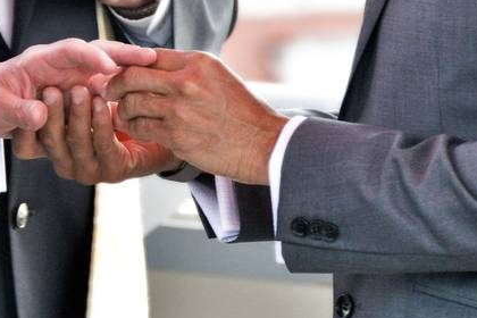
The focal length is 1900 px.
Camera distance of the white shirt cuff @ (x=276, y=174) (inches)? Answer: 59.2 in
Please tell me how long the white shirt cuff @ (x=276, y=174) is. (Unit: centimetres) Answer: 11.4 cm
